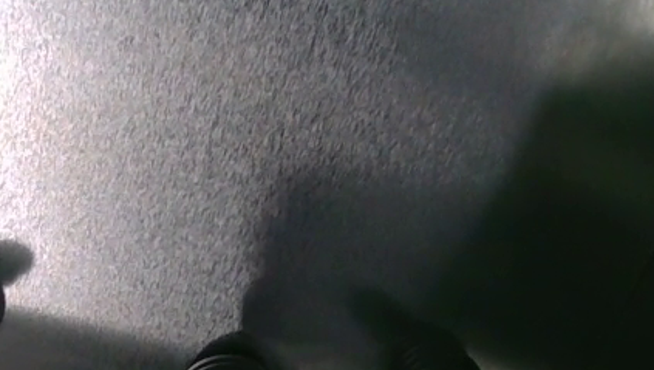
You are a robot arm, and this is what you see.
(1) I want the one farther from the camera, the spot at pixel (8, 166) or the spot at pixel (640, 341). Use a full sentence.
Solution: Between the spot at pixel (640, 341) and the spot at pixel (8, 166), the one that lies farther from the camera is the spot at pixel (640, 341).
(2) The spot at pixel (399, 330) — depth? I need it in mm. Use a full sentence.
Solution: Seen from the camera, the spot at pixel (399, 330) lies at a depth of 115 mm.
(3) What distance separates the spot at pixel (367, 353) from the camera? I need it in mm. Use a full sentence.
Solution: The camera is separated from the spot at pixel (367, 353) by 116 mm.
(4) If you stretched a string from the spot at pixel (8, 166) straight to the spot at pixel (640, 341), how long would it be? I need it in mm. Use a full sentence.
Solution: The spot at pixel (8, 166) and the spot at pixel (640, 341) are 112 mm apart.
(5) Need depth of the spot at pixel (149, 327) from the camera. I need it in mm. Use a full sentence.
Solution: The distance from the camera to the spot at pixel (149, 327) comes out to 108 mm.
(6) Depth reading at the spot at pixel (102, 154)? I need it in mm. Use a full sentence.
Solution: By my estimate, the spot at pixel (102, 154) is 99 mm from the camera.
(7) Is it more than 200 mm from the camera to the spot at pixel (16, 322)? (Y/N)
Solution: N
